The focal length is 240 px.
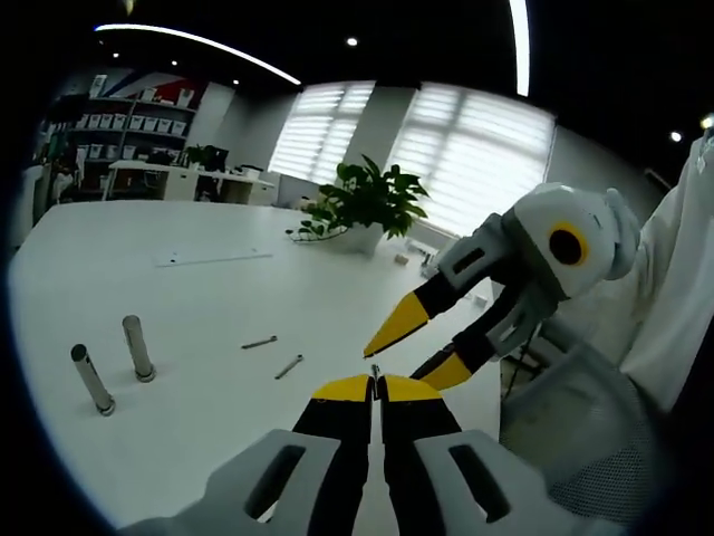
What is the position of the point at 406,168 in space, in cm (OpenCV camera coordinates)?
(39.2, -118.1, 247.0)

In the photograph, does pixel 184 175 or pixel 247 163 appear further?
pixel 247 163

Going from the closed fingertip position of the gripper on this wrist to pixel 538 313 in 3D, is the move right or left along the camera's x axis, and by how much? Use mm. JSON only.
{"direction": "right", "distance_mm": 112}

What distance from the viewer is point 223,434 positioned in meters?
0.13

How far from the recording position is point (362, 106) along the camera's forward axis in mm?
2708

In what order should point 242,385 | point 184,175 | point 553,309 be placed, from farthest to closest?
point 184,175 → point 242,385 → point 553,309

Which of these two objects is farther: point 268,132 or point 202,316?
point 268,132

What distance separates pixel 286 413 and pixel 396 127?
2941mm

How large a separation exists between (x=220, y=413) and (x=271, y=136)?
183.62 inches

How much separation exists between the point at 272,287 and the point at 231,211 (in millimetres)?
622

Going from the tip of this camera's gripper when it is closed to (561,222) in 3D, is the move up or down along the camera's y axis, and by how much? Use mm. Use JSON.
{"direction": "up", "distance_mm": 85}

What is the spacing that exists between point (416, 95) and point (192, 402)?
3228 millimetres

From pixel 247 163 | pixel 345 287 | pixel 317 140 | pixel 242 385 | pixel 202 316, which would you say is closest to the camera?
pixel 242 385

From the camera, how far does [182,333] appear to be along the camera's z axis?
21.1 cm

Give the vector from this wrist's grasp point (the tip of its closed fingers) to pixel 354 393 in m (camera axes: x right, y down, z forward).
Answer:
(-0.011, -0.007, -0.024)

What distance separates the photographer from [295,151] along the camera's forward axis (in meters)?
3.31

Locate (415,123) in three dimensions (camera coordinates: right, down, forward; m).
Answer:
(0.514, -1.756, 2.353)

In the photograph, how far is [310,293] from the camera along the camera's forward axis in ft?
1.46

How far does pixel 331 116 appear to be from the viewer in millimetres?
2951

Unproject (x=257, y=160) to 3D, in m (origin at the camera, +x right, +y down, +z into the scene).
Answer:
(-2.198, -2.150, 3.772)

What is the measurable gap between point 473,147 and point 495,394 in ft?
8.20

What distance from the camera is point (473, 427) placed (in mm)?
235

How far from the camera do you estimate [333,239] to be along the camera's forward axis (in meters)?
0.93

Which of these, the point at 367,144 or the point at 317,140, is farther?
the point at 317,140

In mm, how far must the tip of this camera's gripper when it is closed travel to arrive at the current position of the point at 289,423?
131

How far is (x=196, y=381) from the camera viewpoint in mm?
168

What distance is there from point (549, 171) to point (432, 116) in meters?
1.44
